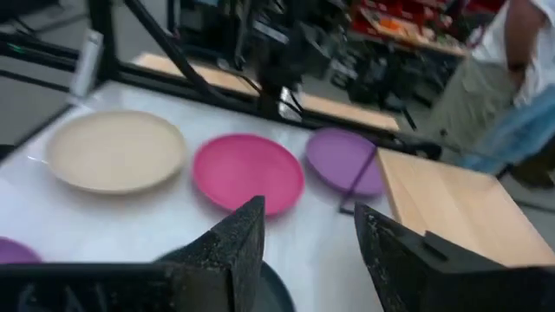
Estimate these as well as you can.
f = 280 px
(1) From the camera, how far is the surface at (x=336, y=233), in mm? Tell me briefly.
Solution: 447 mm.
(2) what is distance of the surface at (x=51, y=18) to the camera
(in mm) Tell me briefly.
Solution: Roughly 2364 mm from the viewpoint.
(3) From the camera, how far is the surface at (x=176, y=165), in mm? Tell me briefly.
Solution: Looks like 444 mm.
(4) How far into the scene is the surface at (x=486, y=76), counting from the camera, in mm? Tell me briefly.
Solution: About 1000 mm.
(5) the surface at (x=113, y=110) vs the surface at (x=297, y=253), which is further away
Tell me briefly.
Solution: The surface at (x=113, y=110) is the farther one.
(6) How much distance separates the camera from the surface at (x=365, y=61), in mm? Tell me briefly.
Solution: Maybe 2581 mm.
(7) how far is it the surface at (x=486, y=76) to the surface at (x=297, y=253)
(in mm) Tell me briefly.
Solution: About 1027 mm, straight-line.
